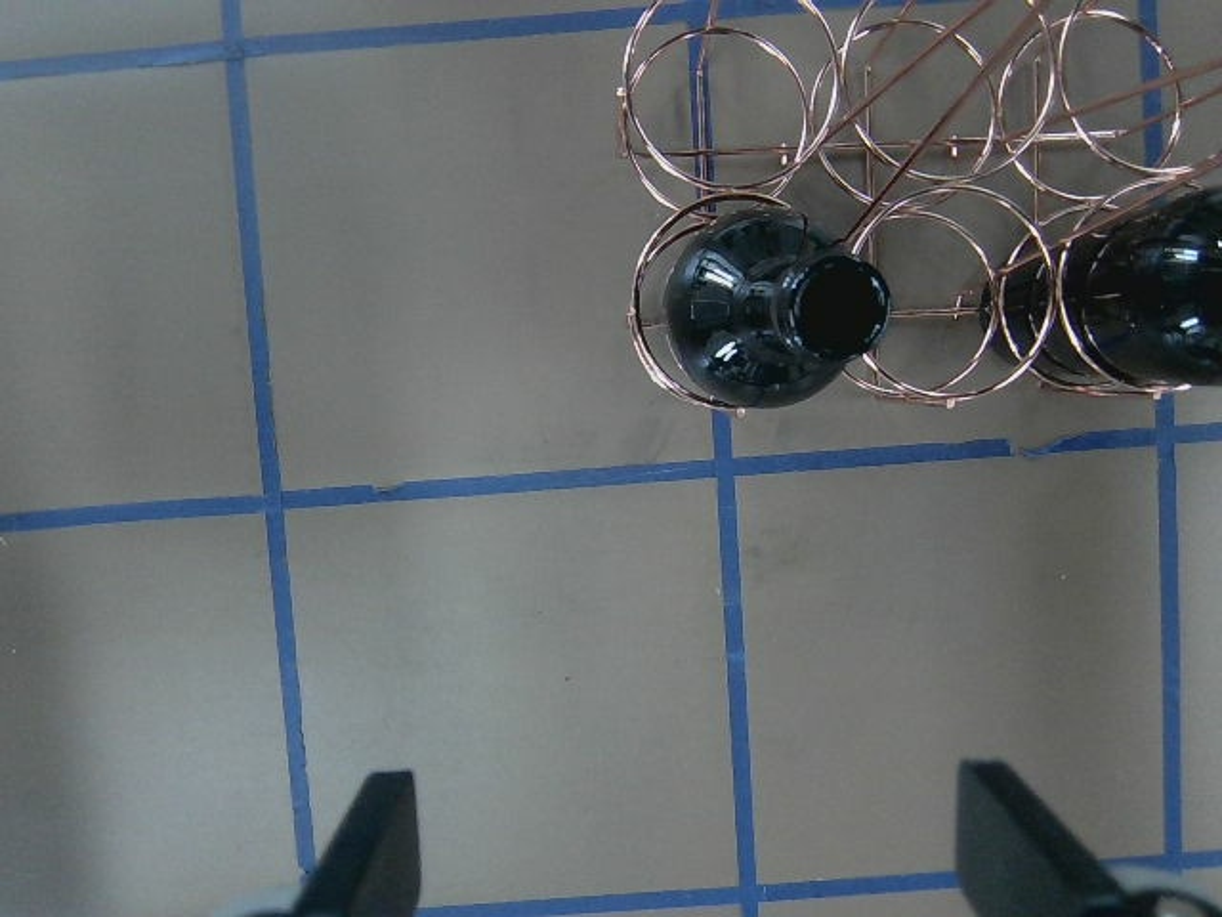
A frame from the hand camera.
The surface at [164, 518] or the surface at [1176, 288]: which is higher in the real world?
The surface at [1176, 288].

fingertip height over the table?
Roughly 320 millimetres.

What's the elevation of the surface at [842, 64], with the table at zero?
Roughly 16 millimetres.

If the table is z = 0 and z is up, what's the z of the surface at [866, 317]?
Roughly 255 millimetres.

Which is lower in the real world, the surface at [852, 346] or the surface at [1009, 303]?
The surface at [1009, 303].

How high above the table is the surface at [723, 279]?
Roughly 176 millimetres.

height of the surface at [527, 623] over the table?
Roughly 0 millimetres.

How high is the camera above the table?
Roughly 476 millimetres.

